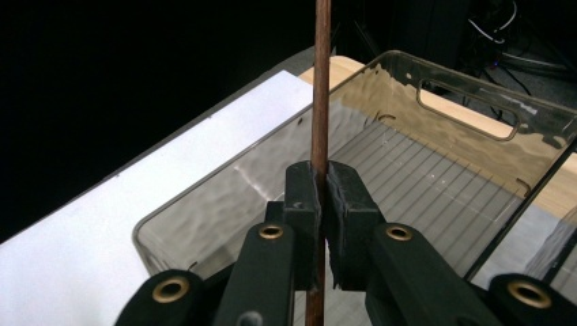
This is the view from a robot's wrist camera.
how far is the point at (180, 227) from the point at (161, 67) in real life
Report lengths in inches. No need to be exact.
23
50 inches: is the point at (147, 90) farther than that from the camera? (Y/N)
N
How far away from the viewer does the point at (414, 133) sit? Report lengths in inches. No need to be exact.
12
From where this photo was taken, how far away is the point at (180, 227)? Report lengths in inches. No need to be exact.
8
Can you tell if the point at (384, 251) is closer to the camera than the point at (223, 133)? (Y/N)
Y
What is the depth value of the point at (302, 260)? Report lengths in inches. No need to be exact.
3
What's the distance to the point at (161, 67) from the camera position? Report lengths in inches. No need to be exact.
27
